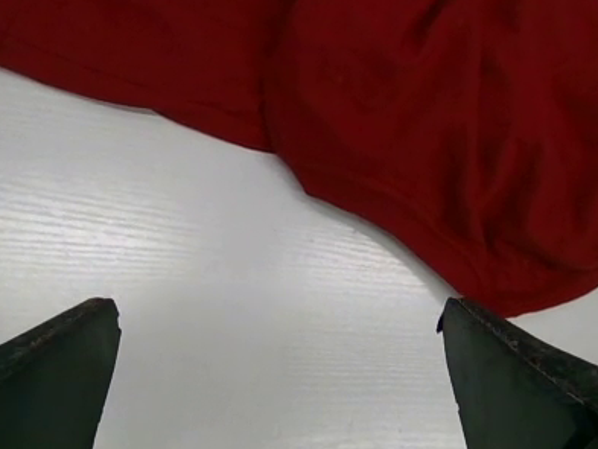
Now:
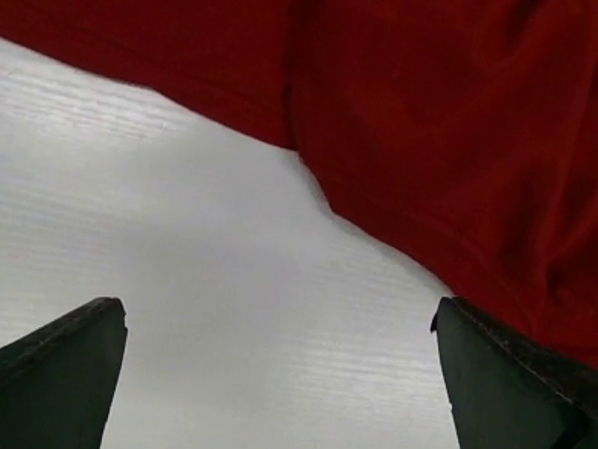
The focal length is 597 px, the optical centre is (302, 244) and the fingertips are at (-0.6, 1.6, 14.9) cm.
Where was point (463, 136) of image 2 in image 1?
[396, 117]
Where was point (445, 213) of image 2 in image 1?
[393, 179]
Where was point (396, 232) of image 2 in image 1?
[358, 201]
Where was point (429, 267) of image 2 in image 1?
[388, 229]
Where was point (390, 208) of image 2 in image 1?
[351, 181]
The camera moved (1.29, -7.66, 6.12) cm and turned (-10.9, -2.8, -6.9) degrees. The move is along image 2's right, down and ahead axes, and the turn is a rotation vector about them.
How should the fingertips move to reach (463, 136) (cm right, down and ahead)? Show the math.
Match in image 1: (396, 117)
Lens distortion: small
With the camera's turn undone = (396, 117) rotated by (10.9, 2.8, 6.9) degrees = (456, 5)
Disparity in y = 5 - 136 = -131 px
Pixels from centre = 5 - 244 = -239 px
Depth = (focal length × move down - pixels from centre × move ahead) / disparity = (597 × (-7.66) - (-239) × 6.12) / (-131) = (-4573.02 - (-1462.68)) / (-131) = -3110.34 / (-131) = 23.7 cm
Right of the camera = (x - centre x) × depth / focal length = (463 - 302) × 23.7 / 597 = 6.4 cm
Down from the camera = (y - centre y) × depth / focal length = (136 - 244) × 23.7 / 597 = -4.3 cm
From the fingertips = (right, down, depth) - fingertips = (6.4, -4.3, 23.7) - (-0.6, 1.6, 14.9) = (7.0, -5.9, 8.8) cm
Between the fingers? no
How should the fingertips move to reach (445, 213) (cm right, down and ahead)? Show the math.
Match in image 1: (393, 179)
Lens distortion: small
With the camera's turn undone = (393, 179) rotated by (10.9, 2.8, 6.9) degrees = (442, 73)
Disparity in y = 73 - 213 = -140 px
Pixels from centre = 73 - 244 = -171 px
Depth = (focal length × move down - pixels from centre × move ahead) / disparity = (597 × (-7.66) - (-171) × 6.12) / (-140) = (-4573.02 - (-1046.52)) / (-140) = -3526.5 / (-140) = 25.2 cm
Right of the camera = (x - centre x) × depth / focal length = (445 - 302) × 25.2 / 597 = 6.0 cm
Down from the camera = (y - centre y) × depth / focal length = (213 - 244) × 25.2 / 597 = -1.3 cm
From the fingertips = (right, down, depth) - fingertips = (6.0, -1.3, 25.2) - (-0.6, 1.6, 14.9) = (6.6, -2.9, 10.3) cm
Between the fingers? no
